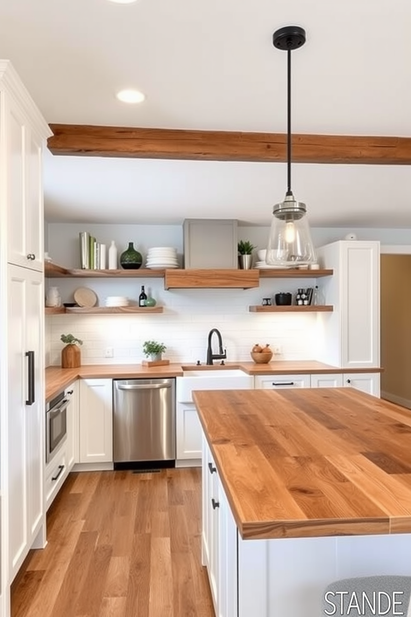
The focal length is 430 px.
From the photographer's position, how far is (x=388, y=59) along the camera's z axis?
1.81 m

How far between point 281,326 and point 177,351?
3.76ft

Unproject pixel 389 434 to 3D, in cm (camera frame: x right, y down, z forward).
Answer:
(68, 47, 160)

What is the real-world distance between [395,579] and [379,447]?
38 cm

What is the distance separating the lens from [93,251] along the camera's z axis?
4250 mm

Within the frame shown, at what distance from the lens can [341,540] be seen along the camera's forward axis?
53.9 inches

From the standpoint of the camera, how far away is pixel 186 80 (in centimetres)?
197

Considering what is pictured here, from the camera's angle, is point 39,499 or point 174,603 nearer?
point 174,603

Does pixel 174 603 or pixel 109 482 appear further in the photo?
pixel 109 482

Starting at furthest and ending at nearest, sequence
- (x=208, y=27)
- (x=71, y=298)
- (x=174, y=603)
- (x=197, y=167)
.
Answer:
(x=71, y=298) → (x=197, y=167) → (x=174, y=603) → (x=208, y=27)

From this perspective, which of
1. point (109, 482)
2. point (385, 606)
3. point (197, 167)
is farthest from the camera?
point (109, 482)

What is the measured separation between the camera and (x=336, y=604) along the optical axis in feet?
3.68

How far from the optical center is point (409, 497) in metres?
1.04

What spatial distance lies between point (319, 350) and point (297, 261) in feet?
9.88

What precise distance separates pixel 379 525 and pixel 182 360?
144 inches

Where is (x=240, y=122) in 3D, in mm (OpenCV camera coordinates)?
(195, -1037, 2408)

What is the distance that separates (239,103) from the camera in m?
2.19

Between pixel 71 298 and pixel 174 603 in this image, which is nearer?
pixel 174 603

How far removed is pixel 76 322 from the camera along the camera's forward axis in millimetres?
4430

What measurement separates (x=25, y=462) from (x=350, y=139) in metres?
2.56

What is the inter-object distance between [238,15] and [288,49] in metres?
0.24

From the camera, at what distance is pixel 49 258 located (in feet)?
12.4

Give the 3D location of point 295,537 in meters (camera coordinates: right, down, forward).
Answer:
(0.19, 0.49, 0.93)
